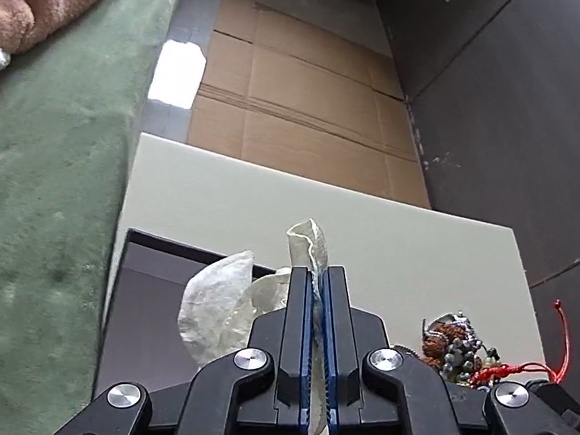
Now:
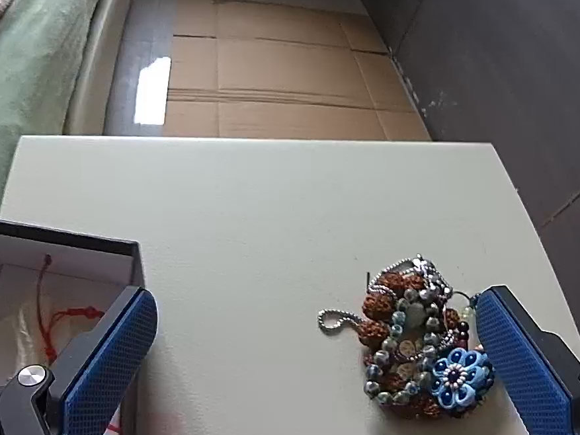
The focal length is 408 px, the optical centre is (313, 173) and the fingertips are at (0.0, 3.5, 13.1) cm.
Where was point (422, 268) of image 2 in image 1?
[462, 323]
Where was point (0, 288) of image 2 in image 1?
[118, 290]
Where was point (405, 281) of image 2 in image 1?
[454, 331]
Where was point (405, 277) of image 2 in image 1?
[453, 327]
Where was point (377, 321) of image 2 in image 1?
[434, 359]
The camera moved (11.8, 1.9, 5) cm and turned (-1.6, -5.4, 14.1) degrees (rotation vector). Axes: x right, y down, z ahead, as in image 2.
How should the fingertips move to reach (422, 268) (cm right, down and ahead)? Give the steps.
Same point in image 1: (462, 323)
Lens distortion: too large to triangulate
Depth by eye ~ 27.1 cm
Right of the camera ~ 7.5 cm
Down from the camera ~ 6.6 cm
From the fingertips = (right, down, depth) - fingertips = (7.5, 6.6, 27.1) - (0.0, 3.5, 13.1) = (7.5, 3.1, 14.0) cm
If I closed now, would that point be between the fingertips? no
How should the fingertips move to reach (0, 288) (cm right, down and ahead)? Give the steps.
Same point in image 1: (118, 290)
Lens distortion: too large to triangulate
Depth by eye ~ 18.7 cm
Right of the camera ~ -19.1 cm
Down from the camera ~ 7.0 cm
From the fingertips = (right, down, depth) - fingertips = (-19.1, 7.0, 18.7) - (0.0, 3.5, 13.1) = (-19.1, 3.5, 5.6) cm
If I closed now, would that point be between the fingertips? no
